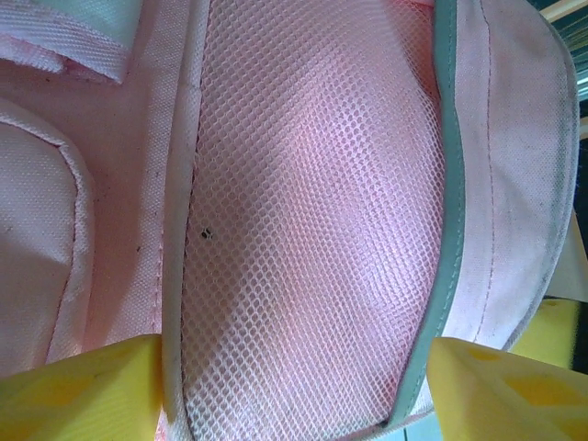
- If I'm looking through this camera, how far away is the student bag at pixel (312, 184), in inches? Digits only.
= 3.9
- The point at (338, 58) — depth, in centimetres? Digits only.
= 10.3
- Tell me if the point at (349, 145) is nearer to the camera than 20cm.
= Yep
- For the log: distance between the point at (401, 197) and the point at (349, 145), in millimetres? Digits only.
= 23
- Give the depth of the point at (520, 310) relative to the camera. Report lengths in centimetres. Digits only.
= 14.4
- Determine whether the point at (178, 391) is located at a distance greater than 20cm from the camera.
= Nope
